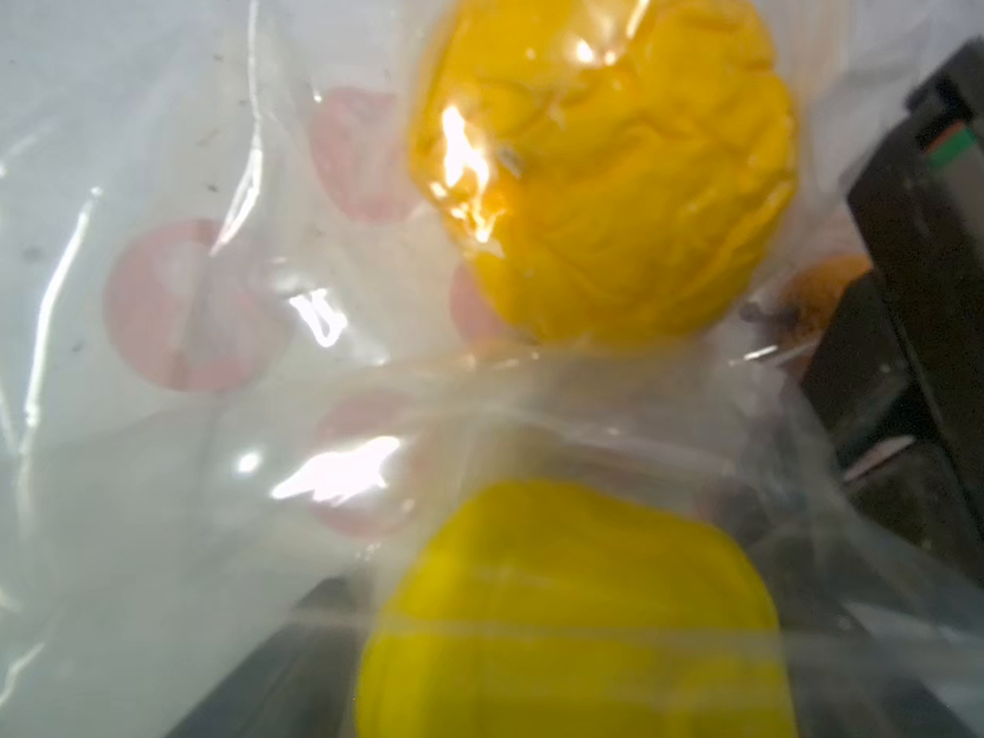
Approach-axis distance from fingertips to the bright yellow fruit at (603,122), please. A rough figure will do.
3 centimeters
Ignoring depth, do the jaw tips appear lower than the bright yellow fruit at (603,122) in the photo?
yes
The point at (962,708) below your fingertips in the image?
yes
